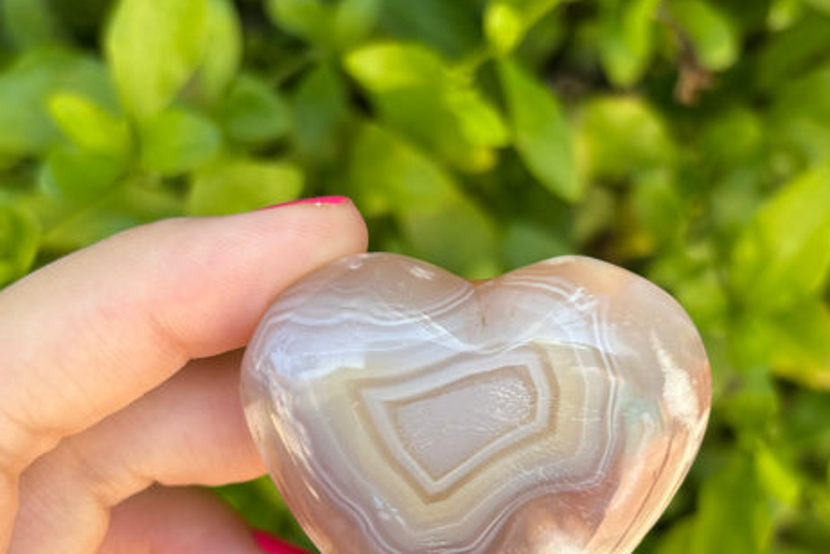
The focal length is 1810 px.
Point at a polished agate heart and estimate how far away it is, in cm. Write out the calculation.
Pixel: (476, 434)
Opposite edges: (250, 423), (696, 448)
Span in the image = sqrt((696 - 250)^2 + (448 - 423)^2) = 447 px
Real span ≈ 5.2 cm
Distance = focal length * real span / span in the image = 1810 * 5.2 / 447 = 21.1 cm
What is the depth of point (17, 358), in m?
0.233
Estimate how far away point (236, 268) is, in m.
0.232
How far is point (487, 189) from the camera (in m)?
0.307
